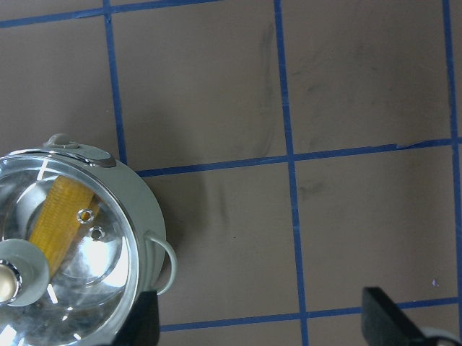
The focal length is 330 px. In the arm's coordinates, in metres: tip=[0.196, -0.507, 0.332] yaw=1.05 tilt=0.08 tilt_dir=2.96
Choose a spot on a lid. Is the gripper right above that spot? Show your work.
Lid: at (56, 207)
Going straight down, the gripper lands at: (247, 208)
Gap right in the image ~ -0.230 m
Gap up in the image ~ 0.015 m
Image right, in the arm's axes = (cos(yaw), sin(yaw)) = (cos(1.05), sin(1.05)) = (0.498, 0.867)
Image up, in the arm's axes = (-sin(yaw), cos(yaw)) = (-0.867, 0.498)
Move = gap right * image right + gap up * image up = -0.230 * (0.498, 0.867) + 0.015 * (-0.867, 0.498) = (-0.128, -0.192) m
New position = tip + move = (0.196, -0.507) + (-0.128, -0.192) = (0.068, -0.699) m
Length of the move = sqrt((-0.128)**2 + (-0.192)**2) = 0.231 m
Lined up (within 0.02 m)? 0.231 >= 0.02, so no
